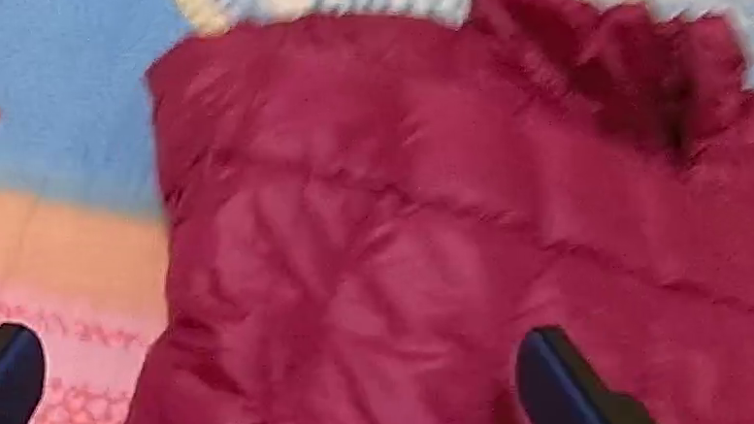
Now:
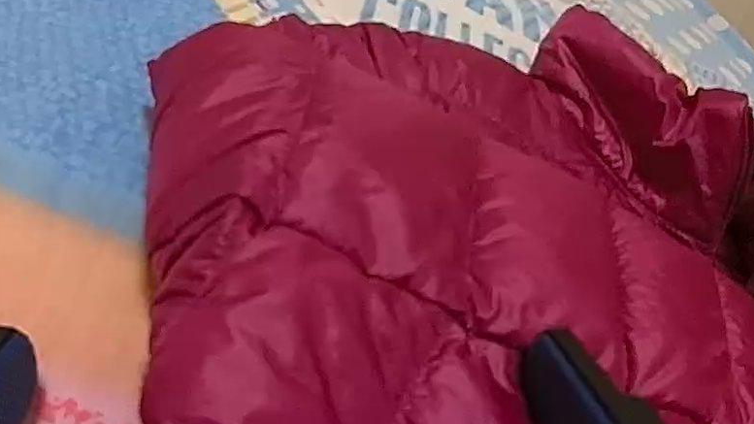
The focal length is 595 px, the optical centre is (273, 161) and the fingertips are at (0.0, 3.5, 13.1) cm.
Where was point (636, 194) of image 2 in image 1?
[568, 107]
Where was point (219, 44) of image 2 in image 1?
[188, 60]
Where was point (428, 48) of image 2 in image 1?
[362, 26]
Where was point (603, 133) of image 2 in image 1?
[532, 63]
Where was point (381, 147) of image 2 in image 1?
[325, 123]
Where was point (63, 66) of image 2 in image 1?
[77, 99]
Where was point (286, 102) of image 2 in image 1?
[245, 98]
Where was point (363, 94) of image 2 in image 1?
[307, 79]
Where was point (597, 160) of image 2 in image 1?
[528, 87]
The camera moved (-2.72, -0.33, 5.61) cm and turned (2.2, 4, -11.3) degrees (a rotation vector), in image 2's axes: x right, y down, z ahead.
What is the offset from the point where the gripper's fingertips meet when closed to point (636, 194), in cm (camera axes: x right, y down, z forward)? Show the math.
Match in image 1: (568, 107)
Lens distortion: too large to triangulate
Depth ≈ 21.4 cm
Right of the camera ≈ 15.1 cm
Down from the camera ≈ 1.4 cm
From the fingertips = (right, down, depth) - fingertips = (15.1, 1.4, 21.4) - (0.0, 3.5, 13.1) = (15.1, -2.1, 8.3) cm
Would closing now pinch that exact spot? no
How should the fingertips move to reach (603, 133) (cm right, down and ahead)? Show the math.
Match in image 1: (532, 63)
Lens distortion: too large to triangulate
Depth ≈ 22.9 cm
Right of the camera ≈ 14.3 cm
Down from the camera ≈ -1.2 cm
From the fingertips = (right, down, depth) - fingertips = (14.3, -1.2, 22.9) - (0.0, 3.5, 13.1) = (14.3, -4.7, 9.8) cm
Would closing now pinch that exact spot? no
